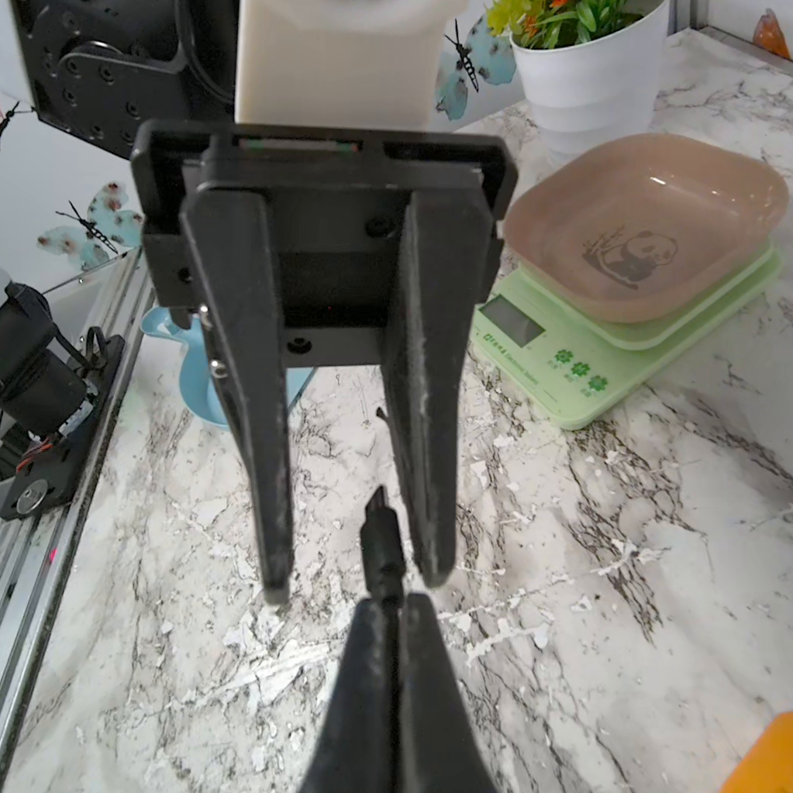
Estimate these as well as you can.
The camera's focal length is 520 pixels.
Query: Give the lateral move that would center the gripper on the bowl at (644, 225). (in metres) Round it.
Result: It comes to 0.18 m to the right.
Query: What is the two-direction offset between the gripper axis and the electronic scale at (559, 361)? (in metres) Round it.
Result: You'd move 0.11 m to the right and 0.08 m down.
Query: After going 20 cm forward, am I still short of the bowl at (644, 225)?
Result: yes
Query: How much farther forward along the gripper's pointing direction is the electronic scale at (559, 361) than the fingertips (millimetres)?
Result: The electronic scale at (559, 361) is 232 mm ahead.
